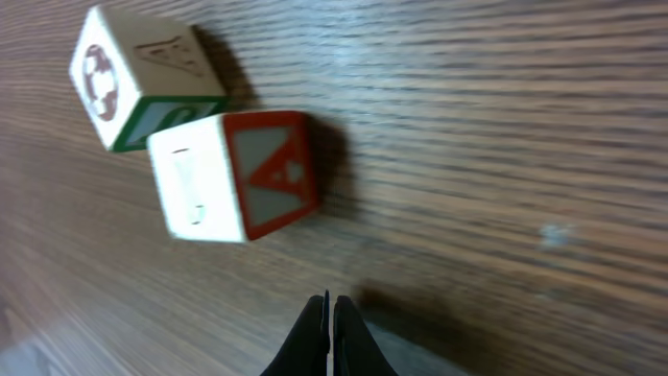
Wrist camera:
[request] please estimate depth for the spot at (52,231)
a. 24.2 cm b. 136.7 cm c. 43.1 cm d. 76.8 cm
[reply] a. 24.2 cm
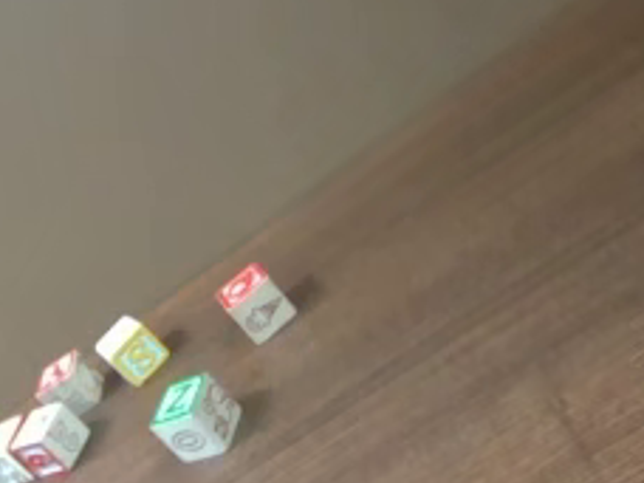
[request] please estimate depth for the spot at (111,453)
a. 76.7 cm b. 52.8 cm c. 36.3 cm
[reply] b. 52.8 cm
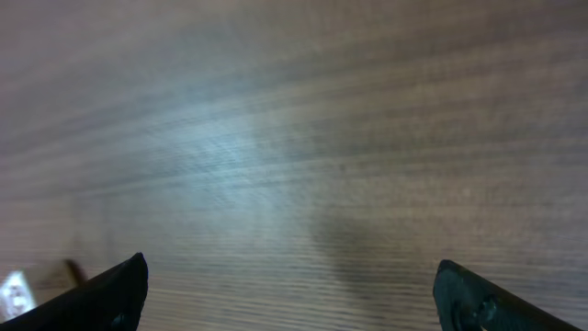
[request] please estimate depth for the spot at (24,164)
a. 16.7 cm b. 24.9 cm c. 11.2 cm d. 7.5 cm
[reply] b. 24.9 cm
